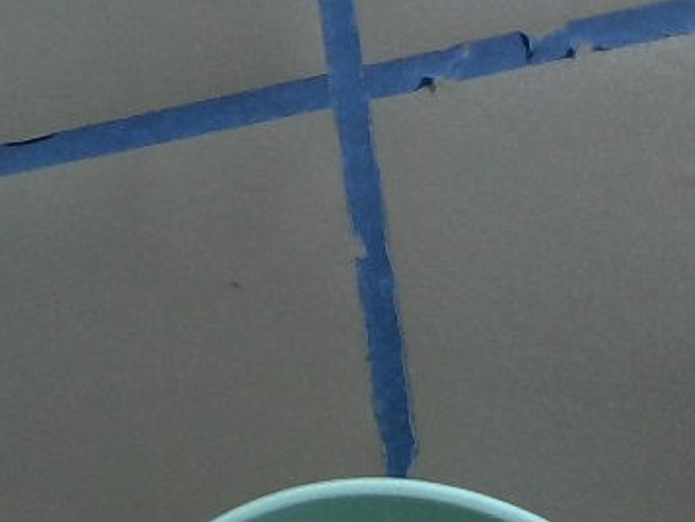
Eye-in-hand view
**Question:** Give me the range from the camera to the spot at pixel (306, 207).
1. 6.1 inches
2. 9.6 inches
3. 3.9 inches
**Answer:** 2.

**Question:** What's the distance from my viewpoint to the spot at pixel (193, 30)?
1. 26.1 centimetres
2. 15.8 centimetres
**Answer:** 1.

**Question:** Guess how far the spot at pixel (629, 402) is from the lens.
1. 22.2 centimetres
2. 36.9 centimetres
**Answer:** 1.

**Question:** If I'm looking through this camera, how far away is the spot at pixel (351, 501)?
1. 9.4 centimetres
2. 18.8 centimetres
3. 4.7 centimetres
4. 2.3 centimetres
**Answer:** 2.

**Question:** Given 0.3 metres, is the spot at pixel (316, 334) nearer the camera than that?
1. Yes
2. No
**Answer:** 1.

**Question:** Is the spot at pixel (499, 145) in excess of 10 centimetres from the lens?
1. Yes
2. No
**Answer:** 1.

